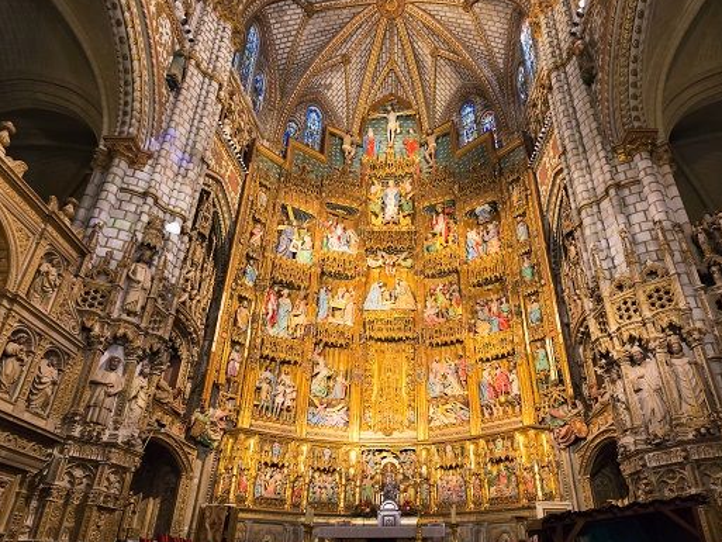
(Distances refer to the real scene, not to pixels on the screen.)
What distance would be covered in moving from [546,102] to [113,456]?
17445mm

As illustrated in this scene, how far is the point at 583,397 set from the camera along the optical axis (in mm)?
15925

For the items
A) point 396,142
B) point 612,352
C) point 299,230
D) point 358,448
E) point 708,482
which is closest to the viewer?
point 708,482

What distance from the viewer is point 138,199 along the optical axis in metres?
14.2

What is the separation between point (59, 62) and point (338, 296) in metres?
12.5

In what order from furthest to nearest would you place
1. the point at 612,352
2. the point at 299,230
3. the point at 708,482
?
1. the point at 299,230
2. the point at 612,352
3. the point at 708,482

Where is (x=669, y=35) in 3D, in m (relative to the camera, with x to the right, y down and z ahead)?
(8.98, -6.84, 14.70)

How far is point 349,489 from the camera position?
59.0 feet

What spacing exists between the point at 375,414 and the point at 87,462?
34.6 feet

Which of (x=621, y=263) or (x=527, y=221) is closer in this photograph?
(x=621, y=263)

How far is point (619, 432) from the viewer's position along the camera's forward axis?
38.7ft

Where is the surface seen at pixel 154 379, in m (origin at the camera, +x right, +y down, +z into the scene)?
(-5.14, 2.71, 13.41)

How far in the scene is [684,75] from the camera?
1541cm

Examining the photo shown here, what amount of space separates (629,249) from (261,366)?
512 inches

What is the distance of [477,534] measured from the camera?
1646cm

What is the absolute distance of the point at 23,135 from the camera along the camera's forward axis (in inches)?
754

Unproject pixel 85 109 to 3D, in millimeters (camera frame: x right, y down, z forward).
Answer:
(-8528, -5029, 16770)

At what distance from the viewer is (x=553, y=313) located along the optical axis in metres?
17.8

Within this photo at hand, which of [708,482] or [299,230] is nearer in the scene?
[708,482]

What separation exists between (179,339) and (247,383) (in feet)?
10.9

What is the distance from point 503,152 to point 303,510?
16573 millimetres

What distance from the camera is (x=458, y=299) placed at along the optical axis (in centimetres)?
2149

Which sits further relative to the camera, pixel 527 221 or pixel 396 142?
pixel 396 142
